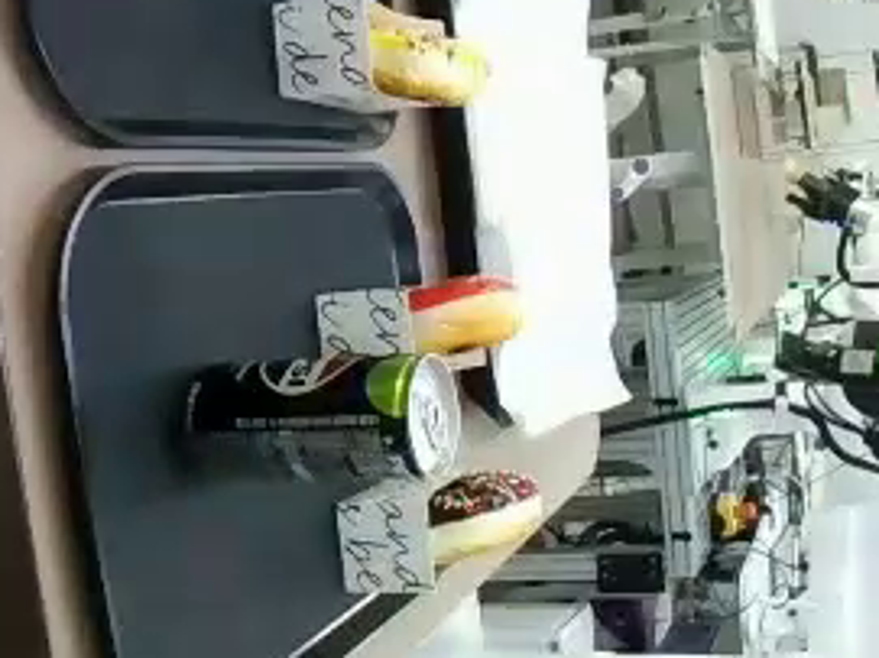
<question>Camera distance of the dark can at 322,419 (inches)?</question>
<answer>18.5 in</answer>
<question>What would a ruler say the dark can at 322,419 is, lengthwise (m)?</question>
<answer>0.120 m</answer>
